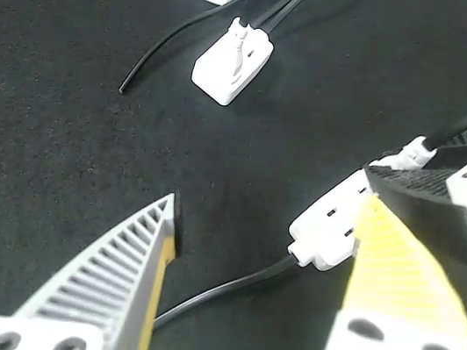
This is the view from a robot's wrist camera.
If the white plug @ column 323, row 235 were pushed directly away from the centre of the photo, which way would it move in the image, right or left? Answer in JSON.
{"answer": "right"}
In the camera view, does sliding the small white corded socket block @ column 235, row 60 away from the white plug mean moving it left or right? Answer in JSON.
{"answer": "left"}
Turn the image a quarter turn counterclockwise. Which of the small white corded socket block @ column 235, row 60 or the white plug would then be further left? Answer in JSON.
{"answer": "the small white corded socket block"}
